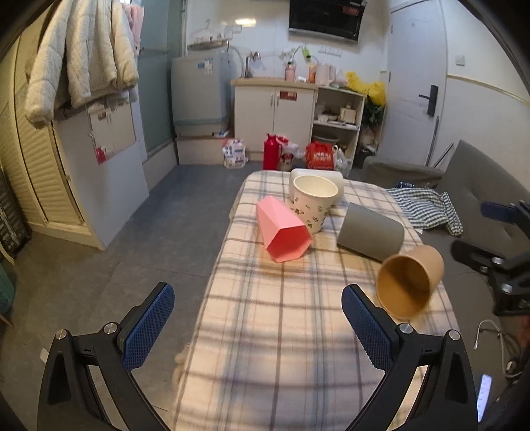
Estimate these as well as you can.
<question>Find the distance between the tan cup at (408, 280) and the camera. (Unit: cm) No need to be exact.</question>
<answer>Approximately 25 cm.</answer>
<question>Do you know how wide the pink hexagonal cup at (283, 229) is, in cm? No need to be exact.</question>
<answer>The pink hexagonal cup at (283, 229): about 6 cm.</answer>
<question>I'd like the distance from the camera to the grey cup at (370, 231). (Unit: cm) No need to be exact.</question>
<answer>Roughly 27 cm from the viewpoint.</answer>
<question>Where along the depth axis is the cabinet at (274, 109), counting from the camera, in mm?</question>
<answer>I'd say 1570 mm.</answer>
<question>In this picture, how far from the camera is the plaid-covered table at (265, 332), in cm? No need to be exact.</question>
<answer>About 21 cm from the camera.</answer>
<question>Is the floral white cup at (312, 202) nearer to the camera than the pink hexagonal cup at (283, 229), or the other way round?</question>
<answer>The pink hexagonal cup is nearer.</answer>
